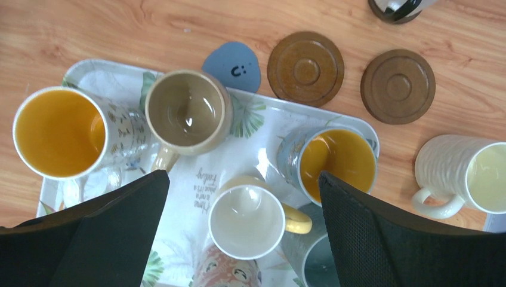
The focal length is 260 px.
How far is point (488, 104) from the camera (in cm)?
39.4
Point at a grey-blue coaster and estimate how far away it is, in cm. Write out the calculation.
Pixel: (231, 64)
Opposite edges: (214, 50), (259, 82)
Size in pixels = sqrt((259 - 214)^2 + (82 - 50)^2) = 55 px
Real size ≈ 7.7 cm
Depth = focal length * real size / size in pixels = 260 * 7.7 / 55 = 36.4 cm
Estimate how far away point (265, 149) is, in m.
0.370
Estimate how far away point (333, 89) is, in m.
0.366
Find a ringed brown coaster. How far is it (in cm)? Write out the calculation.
Pixel: (306, 64)
Opposite edges: (269, 58), (343, 76)
Size in pixels = sqrt((343 - 269)^2 + (76 - 58)^2) = 76 px
Real size ≈ 10.9 cm
Depth = focal length * real size / size in pixels = 260 * 10.9 / 76 = 37.3 cm
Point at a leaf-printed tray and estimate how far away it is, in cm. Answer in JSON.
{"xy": [268, 116], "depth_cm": 36.8}
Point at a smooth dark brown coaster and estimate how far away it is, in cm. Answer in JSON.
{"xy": [376, 12], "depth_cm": 36.9}
